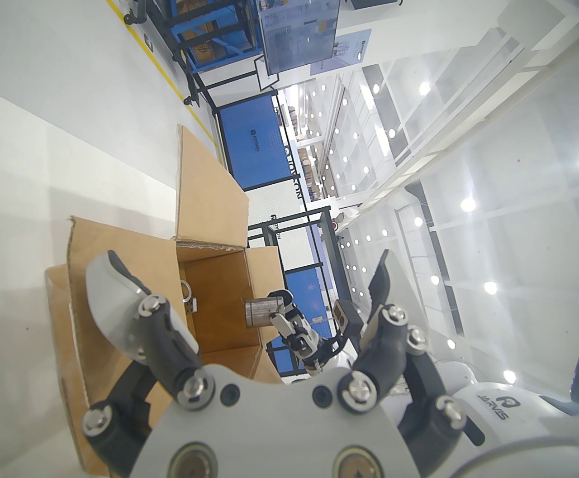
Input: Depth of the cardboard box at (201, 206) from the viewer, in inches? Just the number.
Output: 10.0
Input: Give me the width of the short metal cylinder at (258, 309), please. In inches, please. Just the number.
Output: 2.6
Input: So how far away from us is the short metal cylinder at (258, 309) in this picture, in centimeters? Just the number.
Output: 37.6
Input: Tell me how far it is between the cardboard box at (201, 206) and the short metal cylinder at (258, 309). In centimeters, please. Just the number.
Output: 20.8
